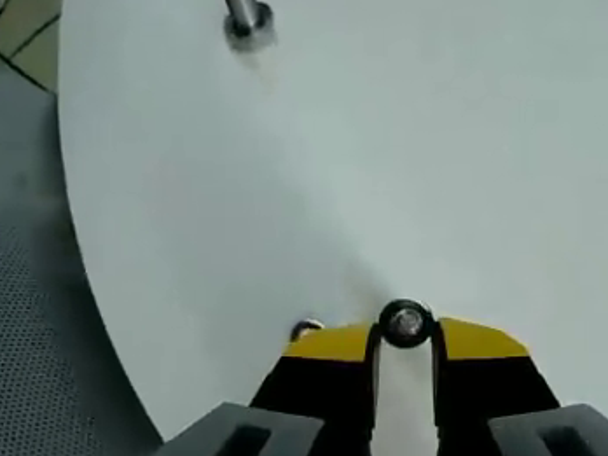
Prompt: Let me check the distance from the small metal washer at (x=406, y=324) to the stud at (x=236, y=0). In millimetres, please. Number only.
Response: 206

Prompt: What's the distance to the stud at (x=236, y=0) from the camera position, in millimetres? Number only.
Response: 199

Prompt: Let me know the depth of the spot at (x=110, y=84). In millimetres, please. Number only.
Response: 255

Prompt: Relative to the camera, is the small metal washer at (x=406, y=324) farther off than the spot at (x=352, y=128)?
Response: Nope

